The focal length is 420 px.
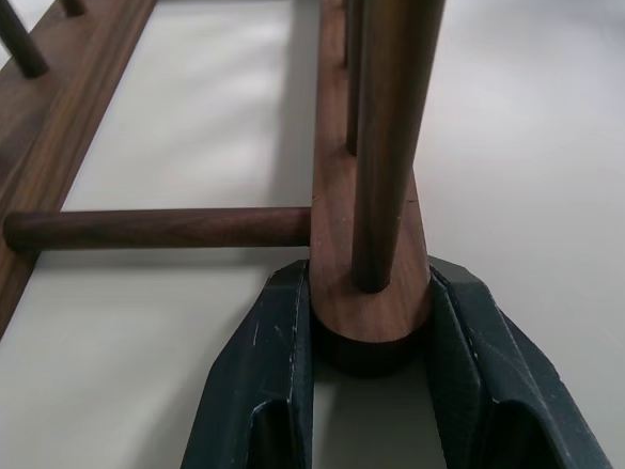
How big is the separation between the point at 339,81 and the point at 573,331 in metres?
0.086

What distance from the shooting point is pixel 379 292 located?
83 millimetres

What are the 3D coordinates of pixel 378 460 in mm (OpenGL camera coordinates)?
(13, -44, -80)

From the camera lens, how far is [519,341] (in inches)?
2.62

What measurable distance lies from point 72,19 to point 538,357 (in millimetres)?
187

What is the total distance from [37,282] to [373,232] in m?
0.090

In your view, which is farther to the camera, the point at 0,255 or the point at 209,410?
the point at 0,255

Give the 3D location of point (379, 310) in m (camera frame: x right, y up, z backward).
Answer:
(0.013, -0.015, -0.081)

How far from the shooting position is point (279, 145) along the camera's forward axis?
0.446 feet

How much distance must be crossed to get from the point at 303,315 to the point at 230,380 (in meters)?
0.019

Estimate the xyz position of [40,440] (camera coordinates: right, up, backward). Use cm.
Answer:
(-5.6, -4.2, -8.7)

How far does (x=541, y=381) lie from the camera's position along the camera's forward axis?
6.1cm

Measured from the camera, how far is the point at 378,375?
0.083 meters

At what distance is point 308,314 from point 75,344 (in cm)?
5.8

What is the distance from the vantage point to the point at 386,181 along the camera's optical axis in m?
0.062

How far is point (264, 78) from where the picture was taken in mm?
159

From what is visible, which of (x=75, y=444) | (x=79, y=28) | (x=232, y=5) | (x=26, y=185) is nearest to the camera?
(x=75, y=444)

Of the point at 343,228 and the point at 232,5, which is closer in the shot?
the point at 343,228

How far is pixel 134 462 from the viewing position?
83mm

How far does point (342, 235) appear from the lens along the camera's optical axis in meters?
0.089

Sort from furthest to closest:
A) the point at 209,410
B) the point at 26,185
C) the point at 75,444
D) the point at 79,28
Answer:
1. the point at 79,28
2. the point at 26,185
3. the point at 75,444
4. the point at 209,410

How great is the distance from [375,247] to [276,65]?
0.116 m

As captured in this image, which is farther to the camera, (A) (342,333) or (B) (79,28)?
(B) (79,28)
